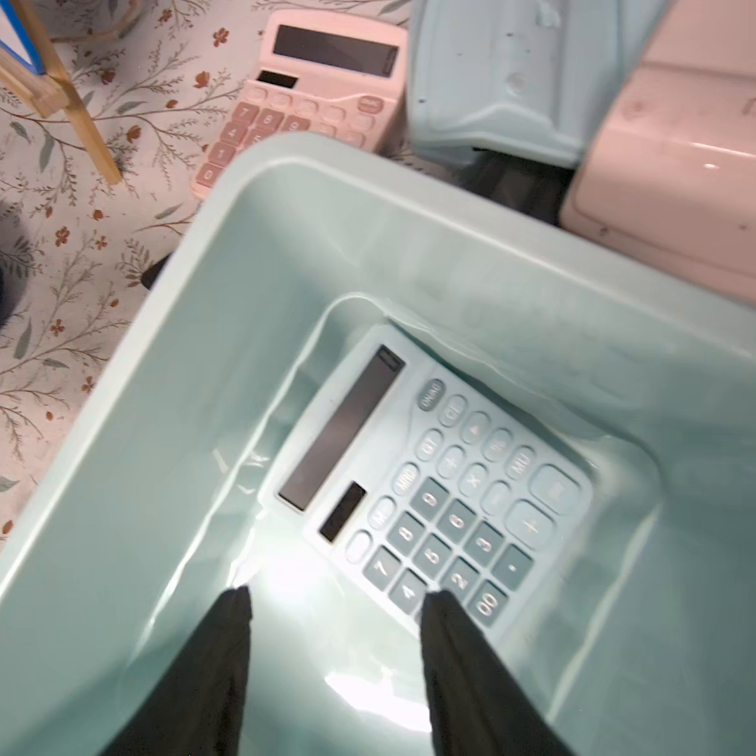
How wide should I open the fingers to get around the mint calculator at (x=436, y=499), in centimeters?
14.9
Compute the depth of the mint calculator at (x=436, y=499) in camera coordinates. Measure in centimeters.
22.8
